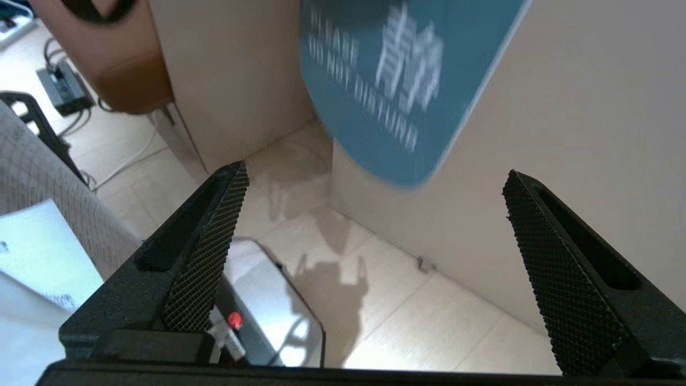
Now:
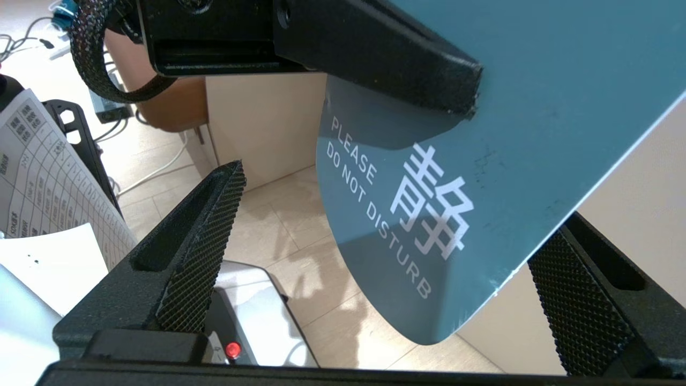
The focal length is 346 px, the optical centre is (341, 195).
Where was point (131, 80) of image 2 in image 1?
[85, 66]
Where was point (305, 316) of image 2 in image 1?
[303, 281]
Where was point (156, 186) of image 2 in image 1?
[133, 174]
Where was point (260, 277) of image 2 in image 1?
[254, 249]
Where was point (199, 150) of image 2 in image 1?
[171, 132]
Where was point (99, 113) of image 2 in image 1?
[59, 107]
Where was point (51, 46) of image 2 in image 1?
out of view
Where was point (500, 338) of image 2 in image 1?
[491, 275]
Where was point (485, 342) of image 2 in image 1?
[477, 280]
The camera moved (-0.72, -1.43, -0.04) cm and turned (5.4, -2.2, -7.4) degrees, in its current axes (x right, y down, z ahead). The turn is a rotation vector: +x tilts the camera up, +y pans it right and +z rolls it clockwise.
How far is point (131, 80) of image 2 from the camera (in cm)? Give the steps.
Same point in image 1: (85, 66)
Lens distortion: small
Without the rotation = (85, 66) rotated by (-5.4, 2.2, 7.4) degrees = (128, 76)
Disparity in y = 76 − 80 = -4 px, too small to triangulate
Depth ≈ 73.3 cm
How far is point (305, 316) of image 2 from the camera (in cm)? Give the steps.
Same point in image 1: (303, 281)
Lens distortion: small
Without the rotation = (303, 281) rotated by (-5.4, 2.2, 7.4) degrees = (302, 311)
Disparity in y = 311 − 316 = -5 px, too small to triangulate
Depth ≈ 86.7 cm
